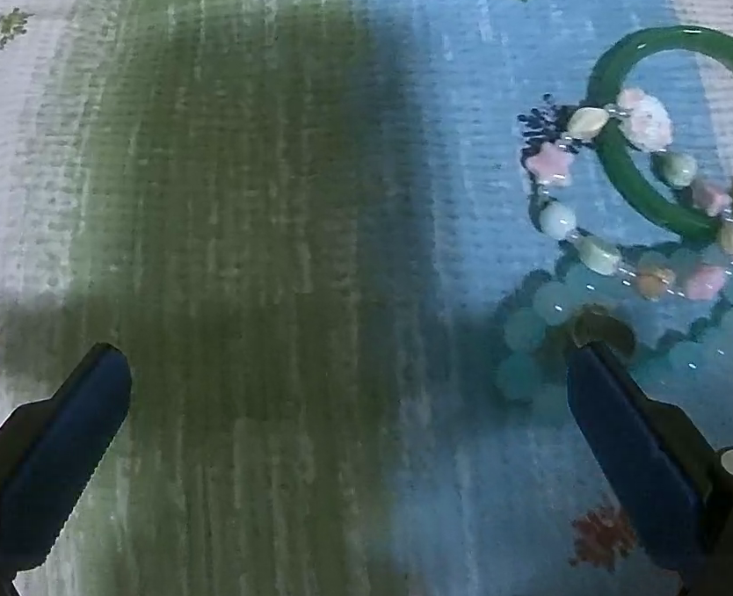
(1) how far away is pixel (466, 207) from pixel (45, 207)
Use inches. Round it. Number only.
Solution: 5
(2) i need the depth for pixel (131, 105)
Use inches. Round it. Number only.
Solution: 6
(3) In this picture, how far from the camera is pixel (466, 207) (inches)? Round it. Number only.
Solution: 6
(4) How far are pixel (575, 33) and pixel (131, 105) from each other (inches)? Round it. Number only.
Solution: 6
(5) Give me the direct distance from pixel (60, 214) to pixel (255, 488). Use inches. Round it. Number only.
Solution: 4
